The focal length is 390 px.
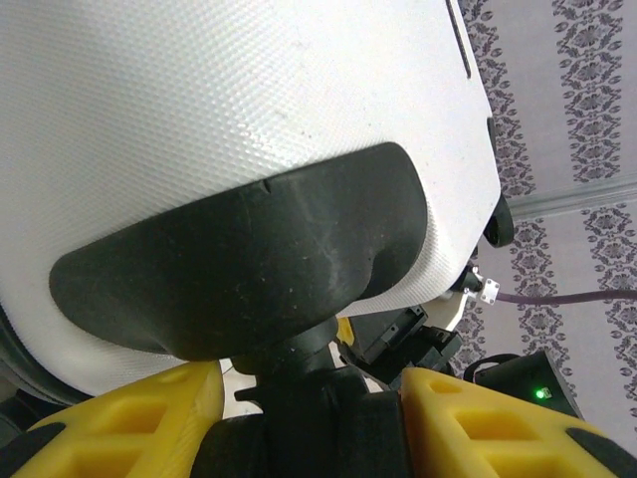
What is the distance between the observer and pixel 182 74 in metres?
0.062

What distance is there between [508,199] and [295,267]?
33.57 inches

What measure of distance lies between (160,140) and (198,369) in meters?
0.049

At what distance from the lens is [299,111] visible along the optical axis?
6.9cm

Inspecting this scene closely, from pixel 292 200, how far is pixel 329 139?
17 mm

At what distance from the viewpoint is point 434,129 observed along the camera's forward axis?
4.78 inches

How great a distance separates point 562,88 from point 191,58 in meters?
0.677

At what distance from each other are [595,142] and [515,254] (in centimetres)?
24.2

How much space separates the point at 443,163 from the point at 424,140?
0.56 inches

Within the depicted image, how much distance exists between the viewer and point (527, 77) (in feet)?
1.862

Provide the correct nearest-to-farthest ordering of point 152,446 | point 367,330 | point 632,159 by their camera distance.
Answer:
1. point 152,446
2. point 367,330
3. point 632,159

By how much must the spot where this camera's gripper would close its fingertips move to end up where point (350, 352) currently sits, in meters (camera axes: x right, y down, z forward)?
(0.030, 0.052, 0.214)

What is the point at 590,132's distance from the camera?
0.636 m

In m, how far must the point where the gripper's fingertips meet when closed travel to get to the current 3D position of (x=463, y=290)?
0.259

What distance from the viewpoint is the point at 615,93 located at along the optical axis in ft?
1.873

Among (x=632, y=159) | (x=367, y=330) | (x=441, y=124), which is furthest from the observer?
(x=632, y=159)

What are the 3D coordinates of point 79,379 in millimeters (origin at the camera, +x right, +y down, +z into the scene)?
(-63, 37, 104)

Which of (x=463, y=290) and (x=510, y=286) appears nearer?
(x=463, y=290)

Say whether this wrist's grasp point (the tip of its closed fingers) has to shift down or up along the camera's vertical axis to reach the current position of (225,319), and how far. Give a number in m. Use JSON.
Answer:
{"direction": "up", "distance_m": 0.021}

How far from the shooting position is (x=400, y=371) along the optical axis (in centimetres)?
27.5

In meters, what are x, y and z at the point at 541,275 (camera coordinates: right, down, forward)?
(0.436, 0.063, 0.736)

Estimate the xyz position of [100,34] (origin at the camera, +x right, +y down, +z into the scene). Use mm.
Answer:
(-34, -33, 61)

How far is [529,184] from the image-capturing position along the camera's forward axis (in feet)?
2.502

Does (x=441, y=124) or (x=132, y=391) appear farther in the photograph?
(x=441, y=124)

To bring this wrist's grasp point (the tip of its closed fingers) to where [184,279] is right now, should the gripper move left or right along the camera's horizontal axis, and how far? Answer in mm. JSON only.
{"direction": "left", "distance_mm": 22}

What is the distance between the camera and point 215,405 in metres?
0.085

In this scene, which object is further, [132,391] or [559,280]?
[559,280]
